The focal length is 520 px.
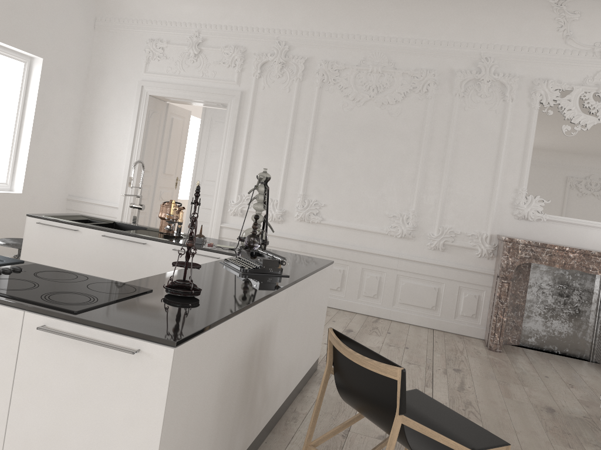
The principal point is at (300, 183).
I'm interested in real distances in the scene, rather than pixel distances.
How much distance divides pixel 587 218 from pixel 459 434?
14.1ft

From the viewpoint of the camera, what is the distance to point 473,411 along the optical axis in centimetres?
380

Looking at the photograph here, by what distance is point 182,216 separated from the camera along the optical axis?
4208 millimetres

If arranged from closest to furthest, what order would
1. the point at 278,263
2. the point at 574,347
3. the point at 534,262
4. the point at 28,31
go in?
the point at 278,263 < the point at 534,262 < the point at 574,347 < the point at 28,31

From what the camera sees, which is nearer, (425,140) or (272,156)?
(425,140)

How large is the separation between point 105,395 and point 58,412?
19cm

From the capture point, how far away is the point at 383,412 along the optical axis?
2239mm

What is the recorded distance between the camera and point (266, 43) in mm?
6903

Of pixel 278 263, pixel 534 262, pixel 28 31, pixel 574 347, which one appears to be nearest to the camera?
pixel 278 263

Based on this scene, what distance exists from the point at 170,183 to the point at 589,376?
6111mm

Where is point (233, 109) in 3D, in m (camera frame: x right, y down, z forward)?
(-0.90, -0.99, 6.93)

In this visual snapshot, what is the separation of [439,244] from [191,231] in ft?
14.3

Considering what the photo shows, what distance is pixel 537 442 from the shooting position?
344 cm

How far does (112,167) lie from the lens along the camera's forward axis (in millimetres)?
7407

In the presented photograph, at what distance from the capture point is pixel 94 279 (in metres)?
2.28

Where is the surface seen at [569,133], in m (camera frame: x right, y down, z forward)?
(3.07, -0.57, 5.94)

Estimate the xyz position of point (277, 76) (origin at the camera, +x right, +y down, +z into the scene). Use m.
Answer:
(-0.31, -1.41, 6.83)

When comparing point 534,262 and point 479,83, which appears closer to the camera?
point 534,262

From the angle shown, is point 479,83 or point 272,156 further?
point 272,156

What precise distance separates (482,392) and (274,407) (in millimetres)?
2096

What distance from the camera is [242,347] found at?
7.48 feet

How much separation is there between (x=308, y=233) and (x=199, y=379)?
4793 mm

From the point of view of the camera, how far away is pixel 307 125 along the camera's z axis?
672 cm
